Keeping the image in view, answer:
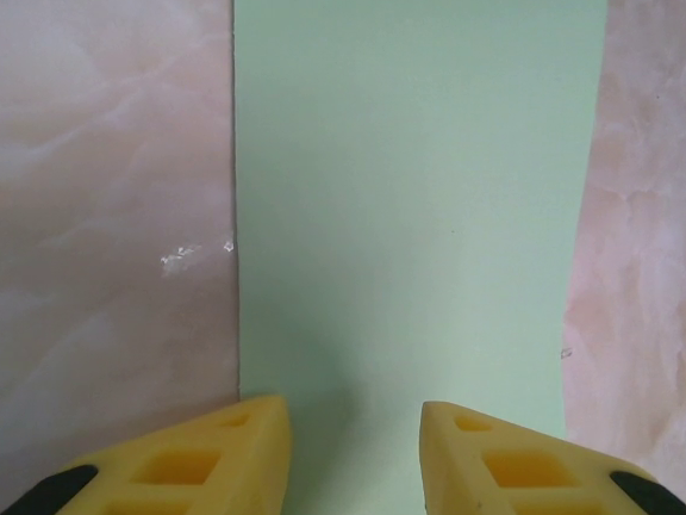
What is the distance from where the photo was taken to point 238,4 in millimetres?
92

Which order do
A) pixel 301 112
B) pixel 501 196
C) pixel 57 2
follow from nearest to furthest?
pixel 57 2 → pixel 301 112 → pixel 501 196

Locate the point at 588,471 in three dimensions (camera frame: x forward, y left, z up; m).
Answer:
(0.064, -0.034, -0.029)

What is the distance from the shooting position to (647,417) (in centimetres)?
16.2

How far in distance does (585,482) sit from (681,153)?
0.17m

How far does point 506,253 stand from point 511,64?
5.3cm

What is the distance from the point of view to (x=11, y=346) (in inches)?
2.91

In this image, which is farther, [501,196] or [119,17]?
[501,196]

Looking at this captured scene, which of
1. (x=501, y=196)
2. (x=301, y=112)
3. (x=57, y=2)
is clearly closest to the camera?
(x=57, y=2)

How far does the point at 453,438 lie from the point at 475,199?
0.07m

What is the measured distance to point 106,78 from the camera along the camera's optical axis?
0.264 ft

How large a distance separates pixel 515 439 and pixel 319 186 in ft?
0.20

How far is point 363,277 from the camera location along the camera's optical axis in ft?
0.35

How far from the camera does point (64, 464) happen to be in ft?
0.25

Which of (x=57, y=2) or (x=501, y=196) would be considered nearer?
(x=57, y=2)

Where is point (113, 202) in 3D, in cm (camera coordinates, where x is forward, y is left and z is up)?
(8.1, 4.0, 1.0)

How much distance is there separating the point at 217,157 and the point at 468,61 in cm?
7.3

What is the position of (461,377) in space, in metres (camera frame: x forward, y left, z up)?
(0.120, -0.030, -0.031)

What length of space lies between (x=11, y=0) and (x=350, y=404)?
0.10m

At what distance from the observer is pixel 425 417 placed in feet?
0.29

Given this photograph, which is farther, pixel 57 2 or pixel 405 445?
pixel 405 445

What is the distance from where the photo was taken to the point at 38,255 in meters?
0.08

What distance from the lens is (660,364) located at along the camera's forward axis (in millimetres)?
166
